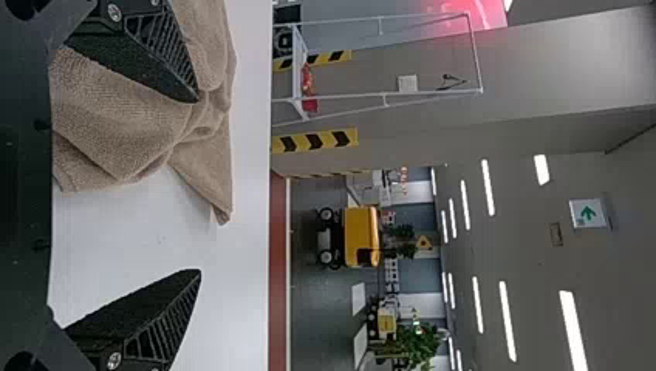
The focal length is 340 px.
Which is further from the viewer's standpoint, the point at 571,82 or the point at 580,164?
the point at 580,164

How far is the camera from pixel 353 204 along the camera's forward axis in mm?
7794

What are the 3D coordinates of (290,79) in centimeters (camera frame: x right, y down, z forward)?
(-31.2, -76.1, 244.1)

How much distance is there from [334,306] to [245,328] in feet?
15.483

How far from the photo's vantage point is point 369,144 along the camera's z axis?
237.1cm

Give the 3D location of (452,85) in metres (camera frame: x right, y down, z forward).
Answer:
(0.779, -0.642, 2.183)

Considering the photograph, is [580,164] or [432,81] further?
[580,164]

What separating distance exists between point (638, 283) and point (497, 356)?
4999mm

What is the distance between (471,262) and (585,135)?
668.5cm

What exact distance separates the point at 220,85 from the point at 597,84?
2402 mm

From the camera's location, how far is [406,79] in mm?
2289

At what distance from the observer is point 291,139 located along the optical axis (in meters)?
2.373

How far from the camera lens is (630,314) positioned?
8.399ft

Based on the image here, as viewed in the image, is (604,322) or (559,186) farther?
(559,186)

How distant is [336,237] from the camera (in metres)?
4.316

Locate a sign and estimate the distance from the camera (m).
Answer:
[590,214], 2.692 m

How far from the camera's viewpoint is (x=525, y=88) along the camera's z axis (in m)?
2.092

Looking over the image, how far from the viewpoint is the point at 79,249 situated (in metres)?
0.266
